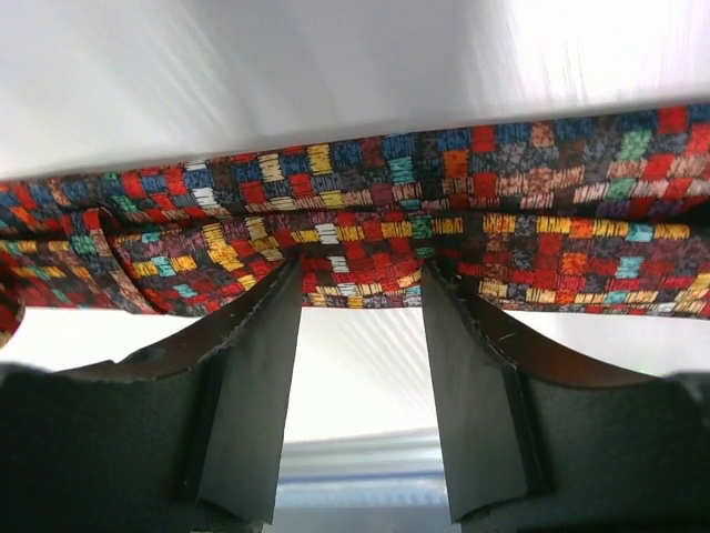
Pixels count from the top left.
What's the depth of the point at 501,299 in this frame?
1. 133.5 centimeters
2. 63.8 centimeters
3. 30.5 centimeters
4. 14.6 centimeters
4
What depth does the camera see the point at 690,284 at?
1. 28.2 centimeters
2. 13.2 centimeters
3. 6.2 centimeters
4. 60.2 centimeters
2
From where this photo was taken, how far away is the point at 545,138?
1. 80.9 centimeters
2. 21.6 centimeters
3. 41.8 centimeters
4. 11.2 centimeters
4
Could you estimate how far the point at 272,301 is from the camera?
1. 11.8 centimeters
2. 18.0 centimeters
1
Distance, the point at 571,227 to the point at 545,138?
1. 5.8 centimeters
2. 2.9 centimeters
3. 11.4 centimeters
2
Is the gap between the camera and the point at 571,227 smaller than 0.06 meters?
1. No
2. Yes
1
